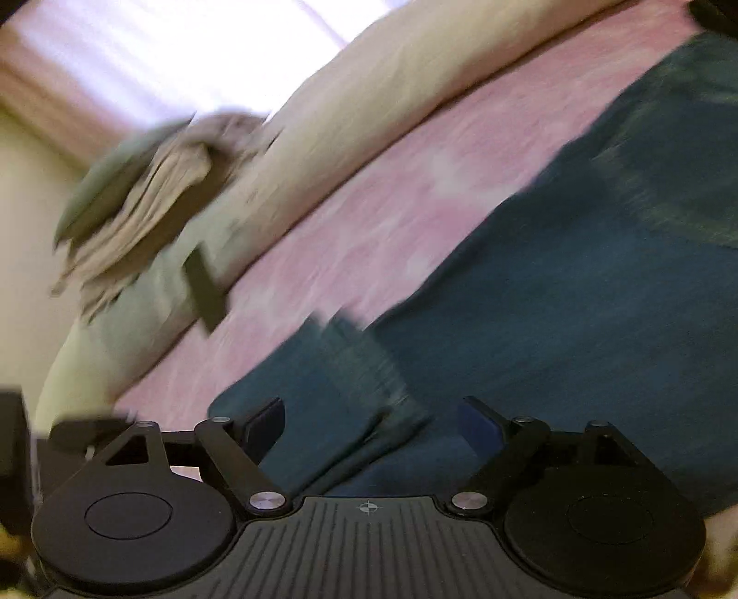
Q: Can you estimate how far the jeans at pixel (553, 322) is from pixel (529, 286)? Reply in plain English. (Use "None" if it's out of view.)
A: The estimated distance from the jeans at pixel (553, 322) to pixel (529, 286) is 3.2 centimeters.
Q: Hey, which is nearer the camera, pixel (158, 368) or pixel (461, 133)? Reply in plain English.
A: In the comparison between pixel (158, 368) and pixel (461, 133), the closer to the camera is pixel (461, 133).
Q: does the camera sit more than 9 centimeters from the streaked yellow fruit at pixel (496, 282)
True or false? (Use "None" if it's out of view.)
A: None
Q: Along the viewing direction, how far away is pixel (632, 221)? Reply in plain English.
A: The distance between the camera and pixel (632, 221) comes out to 16.5 centimeters.
